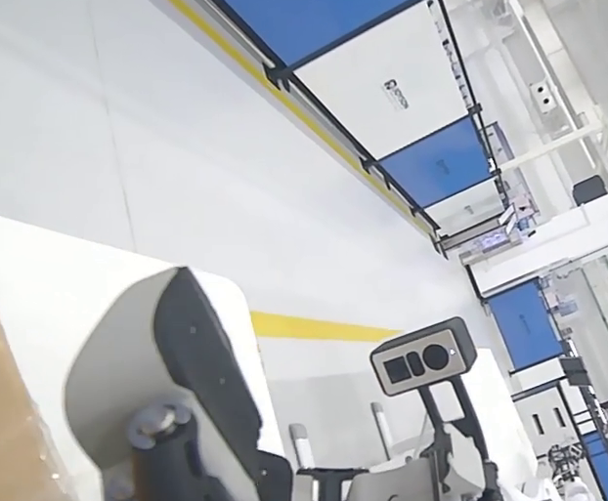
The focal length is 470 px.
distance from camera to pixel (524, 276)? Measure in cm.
568.2 centimetres
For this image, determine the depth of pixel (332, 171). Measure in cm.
343.3 centimetres
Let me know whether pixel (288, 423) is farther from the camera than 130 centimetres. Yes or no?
yes
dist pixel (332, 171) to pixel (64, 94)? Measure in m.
2.079 metres
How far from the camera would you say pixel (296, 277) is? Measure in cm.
228.9 centimetres
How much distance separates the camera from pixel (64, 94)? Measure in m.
1.554 metres
